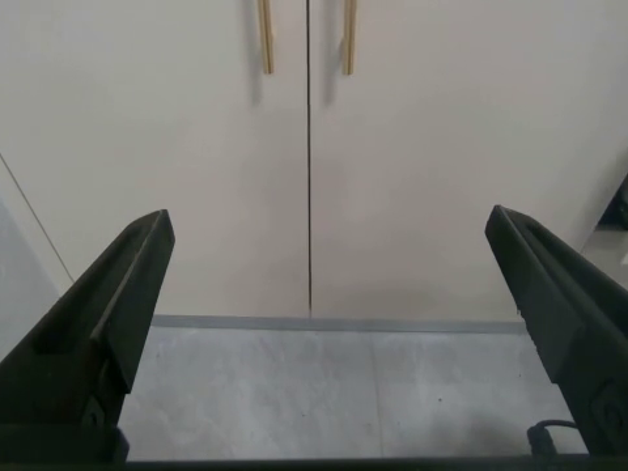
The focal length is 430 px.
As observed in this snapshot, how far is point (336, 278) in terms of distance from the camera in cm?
67.9

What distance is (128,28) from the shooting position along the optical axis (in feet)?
1.373

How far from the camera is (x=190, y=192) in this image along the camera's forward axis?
1.831ft

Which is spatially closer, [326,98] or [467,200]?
[326,98]

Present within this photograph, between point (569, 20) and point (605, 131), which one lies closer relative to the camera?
point (569, 20)

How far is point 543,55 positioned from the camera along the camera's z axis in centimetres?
44.4

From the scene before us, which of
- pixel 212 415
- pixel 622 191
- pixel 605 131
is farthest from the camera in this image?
pixel 212 415

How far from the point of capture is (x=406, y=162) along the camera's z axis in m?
0.532

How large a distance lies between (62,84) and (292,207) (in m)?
0.303

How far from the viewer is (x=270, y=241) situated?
2.032ft

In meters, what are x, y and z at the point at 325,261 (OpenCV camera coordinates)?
(0.015, 0.039, 0.650)

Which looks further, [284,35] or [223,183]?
[223,183]

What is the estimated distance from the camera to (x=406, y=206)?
22.82 inches

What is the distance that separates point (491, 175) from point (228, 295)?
0.435 m

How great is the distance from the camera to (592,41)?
0.435 meters

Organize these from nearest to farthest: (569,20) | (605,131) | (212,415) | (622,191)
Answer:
(569,20), (605,131), (622,191), (212,415)

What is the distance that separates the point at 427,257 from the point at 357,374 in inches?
10.63

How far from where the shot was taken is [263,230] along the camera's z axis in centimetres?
60.5

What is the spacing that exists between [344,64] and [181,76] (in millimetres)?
175

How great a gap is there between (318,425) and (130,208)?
46.0 cm

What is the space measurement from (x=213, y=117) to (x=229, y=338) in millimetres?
478

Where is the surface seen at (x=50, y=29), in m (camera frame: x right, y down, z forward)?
(-0.265, -0.207, 0.418)

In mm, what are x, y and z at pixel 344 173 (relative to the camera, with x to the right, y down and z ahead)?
(38, -79, 541)
